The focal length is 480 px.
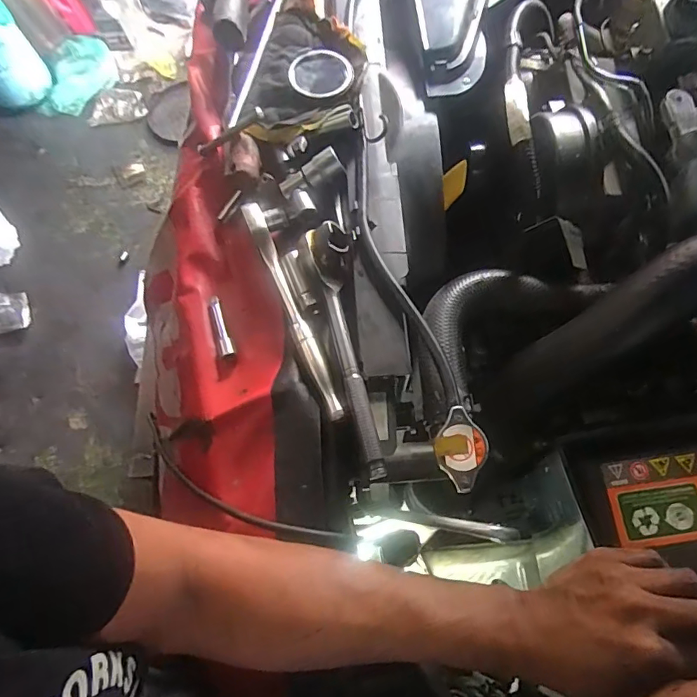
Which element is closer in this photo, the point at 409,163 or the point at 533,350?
the point at 533,350

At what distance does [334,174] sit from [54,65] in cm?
188.9

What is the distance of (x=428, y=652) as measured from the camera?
0.32 m

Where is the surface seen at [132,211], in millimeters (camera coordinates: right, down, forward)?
(-704, -448, 1755)

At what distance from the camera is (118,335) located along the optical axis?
1589mm

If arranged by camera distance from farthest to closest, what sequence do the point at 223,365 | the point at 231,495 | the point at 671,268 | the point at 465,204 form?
1. the point at 465,204
2. the point at 223,365
3. the point at 231,495
4. the point at 671,268

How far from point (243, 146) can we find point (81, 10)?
182.7 cm

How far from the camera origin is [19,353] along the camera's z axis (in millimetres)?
1633

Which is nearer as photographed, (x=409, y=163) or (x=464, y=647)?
(x=464, y=647)

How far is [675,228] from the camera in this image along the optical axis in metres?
0.45

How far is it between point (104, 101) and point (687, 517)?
84.92 inches

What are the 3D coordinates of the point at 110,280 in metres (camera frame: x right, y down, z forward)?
(-0.743, -0.210, 1.675)

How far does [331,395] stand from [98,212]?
1648 millimetres

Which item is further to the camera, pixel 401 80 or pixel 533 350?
pixel 401 80

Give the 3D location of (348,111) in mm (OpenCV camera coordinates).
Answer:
(4, -240, 514)

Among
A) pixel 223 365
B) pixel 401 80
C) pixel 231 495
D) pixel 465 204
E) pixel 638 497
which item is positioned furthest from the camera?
pixel 465 204

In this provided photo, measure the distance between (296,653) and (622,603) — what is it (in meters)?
0.22

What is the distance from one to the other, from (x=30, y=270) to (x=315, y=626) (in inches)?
69.14

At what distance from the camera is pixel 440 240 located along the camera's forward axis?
1.752 ft

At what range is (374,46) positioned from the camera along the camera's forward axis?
58.8 centimetres

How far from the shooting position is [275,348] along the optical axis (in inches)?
19.41

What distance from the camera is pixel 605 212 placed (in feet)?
1.61

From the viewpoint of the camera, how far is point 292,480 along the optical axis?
427mm
